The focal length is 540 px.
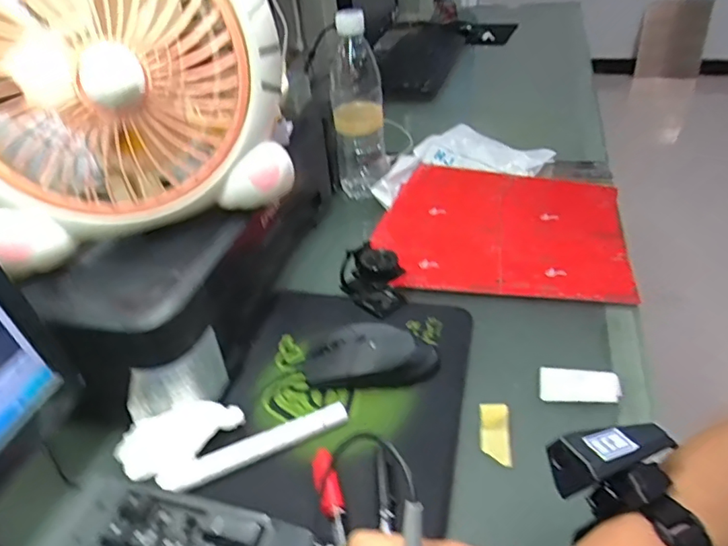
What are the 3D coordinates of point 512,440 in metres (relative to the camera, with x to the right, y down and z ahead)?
(0.111, 0.126, 0.403)

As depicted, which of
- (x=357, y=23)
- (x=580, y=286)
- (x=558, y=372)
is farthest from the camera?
(x=357, y=23)

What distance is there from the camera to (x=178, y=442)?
0.402 metres

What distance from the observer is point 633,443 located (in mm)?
299

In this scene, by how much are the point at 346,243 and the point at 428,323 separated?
0.988ft

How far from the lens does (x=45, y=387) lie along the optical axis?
0.357m

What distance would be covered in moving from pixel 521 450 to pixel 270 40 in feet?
1.190

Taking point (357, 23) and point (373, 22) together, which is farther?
point (373, 22)

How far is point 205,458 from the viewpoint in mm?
396

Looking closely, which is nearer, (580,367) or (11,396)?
(11,396)

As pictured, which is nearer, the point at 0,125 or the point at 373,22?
the point at 0,125

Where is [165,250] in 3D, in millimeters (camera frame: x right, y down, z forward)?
(-156, -18, 421)

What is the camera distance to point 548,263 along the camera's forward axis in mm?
560

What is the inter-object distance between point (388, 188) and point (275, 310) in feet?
0.749

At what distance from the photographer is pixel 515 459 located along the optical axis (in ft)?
1.283

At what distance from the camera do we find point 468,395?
1.427ft

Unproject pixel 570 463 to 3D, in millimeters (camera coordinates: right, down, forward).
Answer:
(113, 104, 292)

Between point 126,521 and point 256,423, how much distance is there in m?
0.123

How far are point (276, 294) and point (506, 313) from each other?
23.3cm

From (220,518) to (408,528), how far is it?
165 mm

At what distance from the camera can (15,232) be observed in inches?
14.79

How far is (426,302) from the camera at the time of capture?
538mm

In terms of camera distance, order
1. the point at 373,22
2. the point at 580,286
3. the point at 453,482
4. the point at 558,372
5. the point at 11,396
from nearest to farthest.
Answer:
the point at 11,396
the point at 453,482
the point at 558,372
the point at 580,286
the point at 373,22
